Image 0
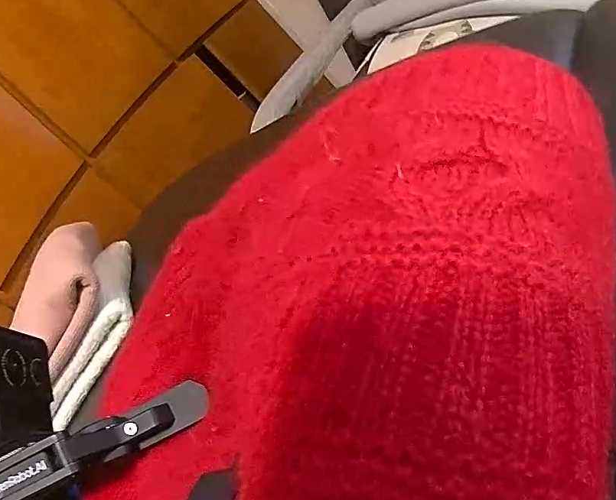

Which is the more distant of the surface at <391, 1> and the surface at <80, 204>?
surface at <80, 204>

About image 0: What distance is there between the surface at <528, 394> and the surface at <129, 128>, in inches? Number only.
47.9

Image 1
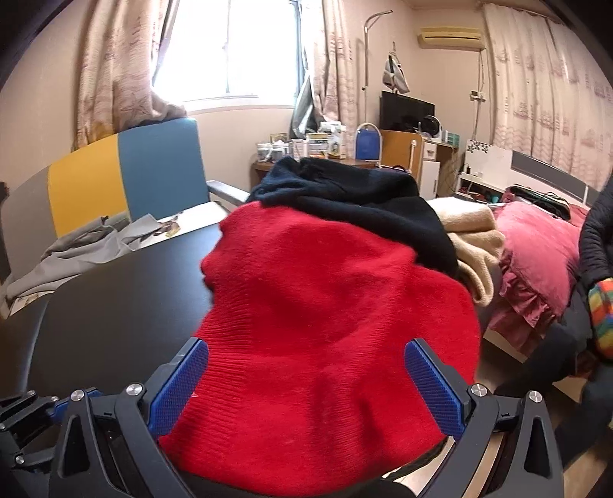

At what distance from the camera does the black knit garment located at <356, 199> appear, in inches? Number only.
11.5

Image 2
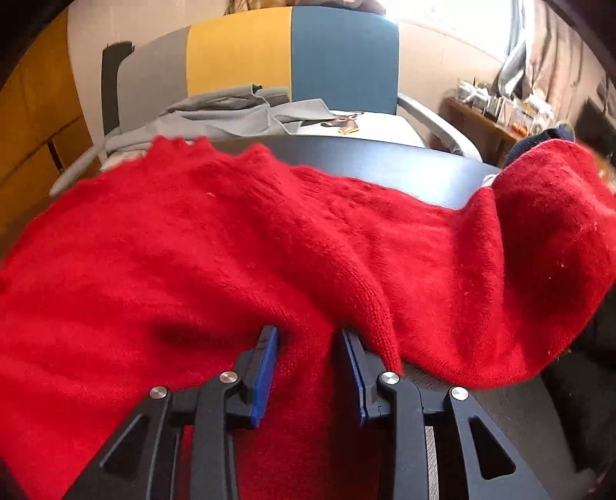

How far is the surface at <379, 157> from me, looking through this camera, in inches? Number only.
10.4

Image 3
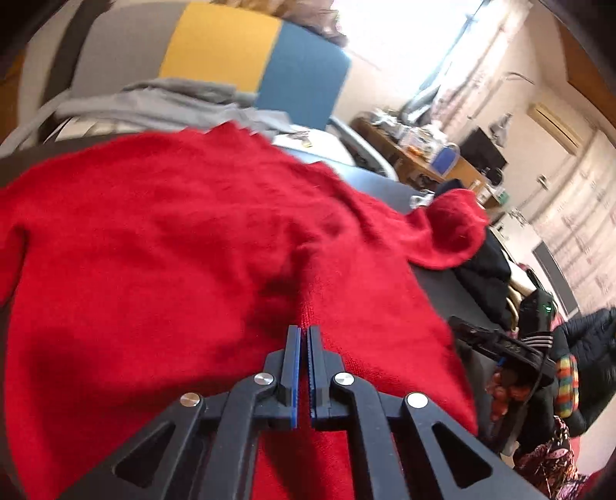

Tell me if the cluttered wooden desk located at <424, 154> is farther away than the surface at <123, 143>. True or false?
True

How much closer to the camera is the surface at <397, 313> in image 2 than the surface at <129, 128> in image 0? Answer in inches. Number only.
39.4

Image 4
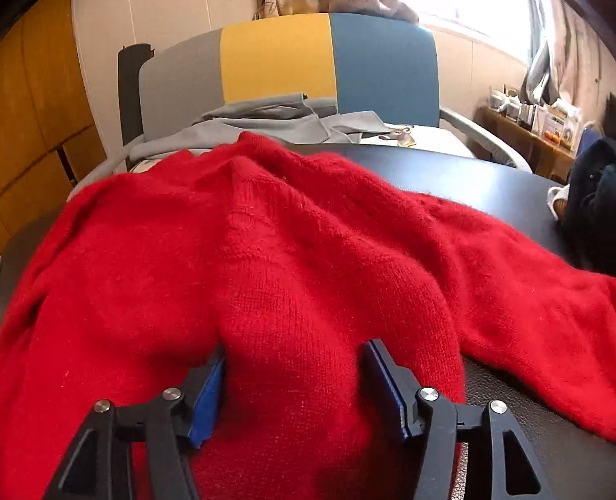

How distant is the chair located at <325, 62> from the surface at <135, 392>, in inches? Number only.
36.4

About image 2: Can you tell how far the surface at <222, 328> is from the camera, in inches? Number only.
4.6

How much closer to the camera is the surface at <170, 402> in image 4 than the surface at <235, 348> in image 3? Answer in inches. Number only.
3.7

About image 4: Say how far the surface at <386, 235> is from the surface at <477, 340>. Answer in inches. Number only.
3.4

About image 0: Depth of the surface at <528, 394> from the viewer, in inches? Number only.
2.8

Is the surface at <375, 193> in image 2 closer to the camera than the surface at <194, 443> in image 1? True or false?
False

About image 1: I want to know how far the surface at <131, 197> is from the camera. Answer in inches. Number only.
29.9

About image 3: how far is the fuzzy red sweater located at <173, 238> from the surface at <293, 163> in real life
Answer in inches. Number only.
9.8

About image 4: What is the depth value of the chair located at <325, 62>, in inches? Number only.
26.5

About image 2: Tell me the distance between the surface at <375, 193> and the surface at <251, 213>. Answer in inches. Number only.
4.4

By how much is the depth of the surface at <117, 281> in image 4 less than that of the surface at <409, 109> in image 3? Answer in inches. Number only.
43.2

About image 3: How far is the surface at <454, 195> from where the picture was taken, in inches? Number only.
17.6

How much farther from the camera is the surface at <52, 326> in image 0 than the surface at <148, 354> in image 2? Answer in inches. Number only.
15.1

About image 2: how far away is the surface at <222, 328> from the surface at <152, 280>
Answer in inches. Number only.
2.4

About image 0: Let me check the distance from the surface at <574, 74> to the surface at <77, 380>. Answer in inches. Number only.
22.8

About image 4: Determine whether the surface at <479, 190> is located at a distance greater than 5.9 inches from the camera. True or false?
True

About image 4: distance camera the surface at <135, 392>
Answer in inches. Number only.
3.7

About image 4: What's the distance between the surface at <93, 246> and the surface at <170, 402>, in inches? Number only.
8.0

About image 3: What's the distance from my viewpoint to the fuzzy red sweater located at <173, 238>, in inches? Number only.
7.1

